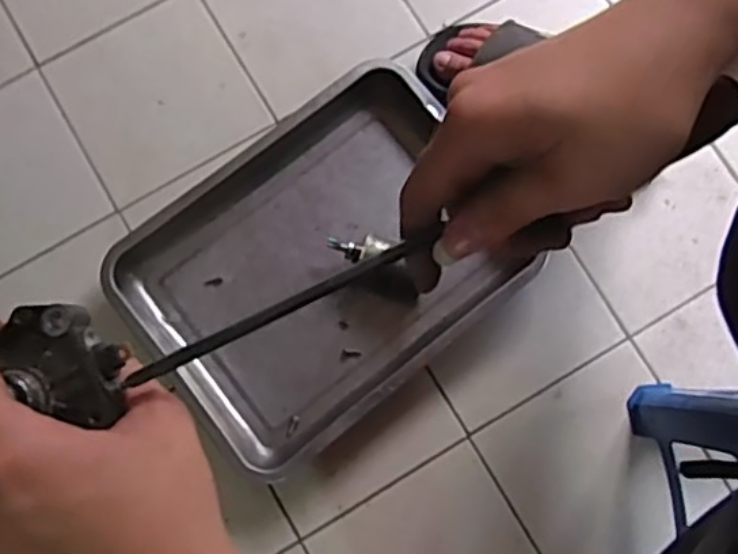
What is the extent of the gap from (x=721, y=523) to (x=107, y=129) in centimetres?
71.1

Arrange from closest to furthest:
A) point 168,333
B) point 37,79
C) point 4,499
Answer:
point 4,499, point 168,333, point 37,79

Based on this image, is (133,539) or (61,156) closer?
(133,539)

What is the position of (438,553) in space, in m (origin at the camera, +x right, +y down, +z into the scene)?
(0.070, 0.275, 0.773)

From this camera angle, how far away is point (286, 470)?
2.487 ft

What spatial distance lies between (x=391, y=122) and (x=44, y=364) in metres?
0.608

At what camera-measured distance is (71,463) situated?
267mm

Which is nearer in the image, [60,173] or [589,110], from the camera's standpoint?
[589,110]

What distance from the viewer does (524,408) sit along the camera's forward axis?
2.628ft

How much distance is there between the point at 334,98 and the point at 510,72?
1.801ft

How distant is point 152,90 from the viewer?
87.3 cm

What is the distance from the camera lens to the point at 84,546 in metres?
0.266

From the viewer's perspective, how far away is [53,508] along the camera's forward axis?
26.1cm

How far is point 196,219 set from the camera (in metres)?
0.839

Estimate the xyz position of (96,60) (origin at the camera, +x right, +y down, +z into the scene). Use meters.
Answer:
(-0.307, -0.244, 0.876)

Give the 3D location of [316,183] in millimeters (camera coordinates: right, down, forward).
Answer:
(-57, -101, 842)

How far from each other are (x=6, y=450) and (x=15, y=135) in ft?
2.278

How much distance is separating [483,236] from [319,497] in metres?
0.528

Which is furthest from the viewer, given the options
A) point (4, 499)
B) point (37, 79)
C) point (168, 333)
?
point (37, 79)

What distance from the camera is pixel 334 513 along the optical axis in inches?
30.61

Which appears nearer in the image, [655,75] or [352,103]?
[655,75]

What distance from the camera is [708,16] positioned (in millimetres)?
268

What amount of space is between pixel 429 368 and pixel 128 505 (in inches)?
21.80
